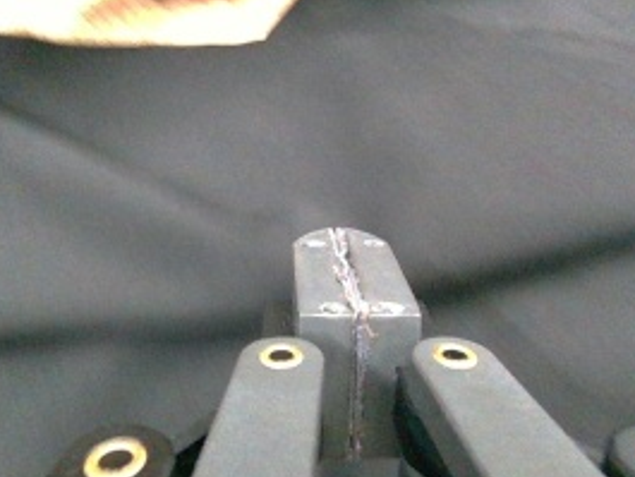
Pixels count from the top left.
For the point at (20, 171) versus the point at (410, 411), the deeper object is the point at (20, 171).
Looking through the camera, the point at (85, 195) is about 167 mm away.
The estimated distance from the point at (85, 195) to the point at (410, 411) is 136 mm.
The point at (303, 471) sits 54 mm from the camera.
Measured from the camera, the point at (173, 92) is 191 mm away.
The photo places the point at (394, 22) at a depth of 197 mm.
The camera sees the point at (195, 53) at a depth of 200 mm.
